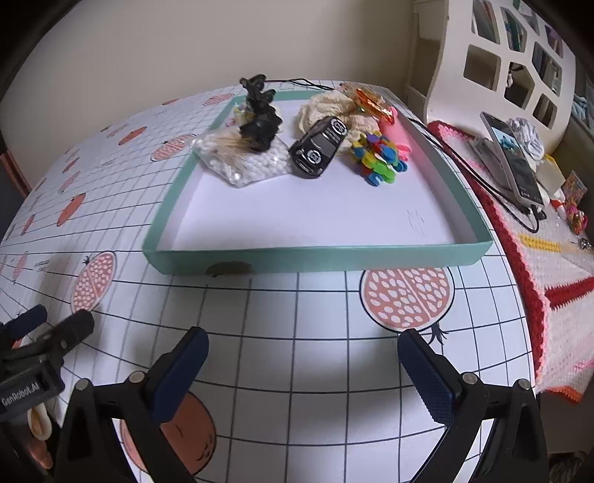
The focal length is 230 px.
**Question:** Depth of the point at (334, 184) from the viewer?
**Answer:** 0.182 metres

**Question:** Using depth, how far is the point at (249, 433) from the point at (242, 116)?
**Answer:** 0.266 metres

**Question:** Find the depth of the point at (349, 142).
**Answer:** 0.199 metres

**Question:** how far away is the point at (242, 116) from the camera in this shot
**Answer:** 0.199 metres

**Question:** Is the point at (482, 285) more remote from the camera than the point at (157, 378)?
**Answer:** yes

